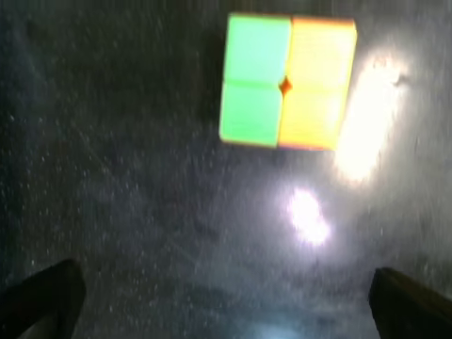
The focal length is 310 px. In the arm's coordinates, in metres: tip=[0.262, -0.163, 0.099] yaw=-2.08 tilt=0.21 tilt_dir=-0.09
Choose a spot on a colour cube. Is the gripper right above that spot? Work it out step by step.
Colour cube: at (290, 52)
Going straight down, the gripper lands at: (247, 174)
Gap right in the picture ≈ 0.017 m
Gap up in the picture ≈ 0.069 m
Picture right, in the arm's axes = (cos(yaw), sin(yaw)) = (cos(-2.08), sin(-2.08)) = (-0.487, -0.873)
Picture up, in the arm's axes = (-sin(yaw), cos(yaw)) = (0.873, -0.487)
Move = gap right * picture right + gap up * picture up = 0.017 * (-0.487, -0.873) + 0.069 * (0.873, -0.487) = (0.052, -0.048) m
Goal = tip + move = (0.262, -0.163) + (0.052, -0.048) = (0.314, -0.211) m
Distance to move = sqrt(0.052^2 + (-0.048)^2) = 0.071 m
Lined up (within 0.02 m)? 0.071 >= 0.02, so no
